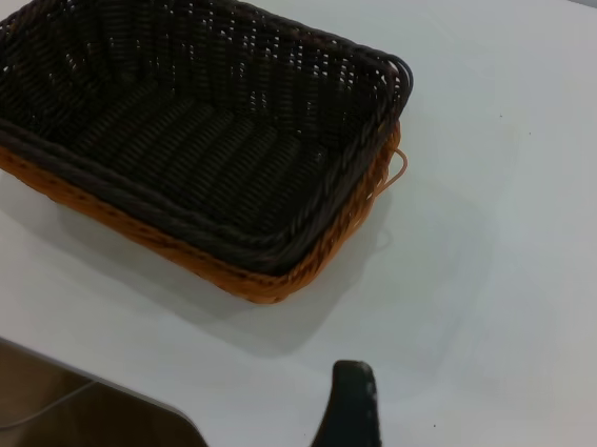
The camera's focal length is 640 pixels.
**Along the viewing direction, how far away is the small loop handle @ (396, 174) (centimetres)?**
59.2 cm

**Which is at a greater distance from the camera, pixel (488, 41) or pixel (75, 363)?**
pixel (488, 41)

**Camera distance of pixel (251, 378) (centimetres)?**
47.9 cm

**From this vantage point, how far off is pixel (138, 388) (centimetres)?**
47.2 cm

**Pixel (205, 408) closer than 25 cm to the lens? True or false?**
false

**how far away is pixel (303, 389) from the camera in this shot
Use centimetres.**
47.6 cm

**How much distance separates the camera from pixel (406, 137) (centimetres)?**
61.9 cm

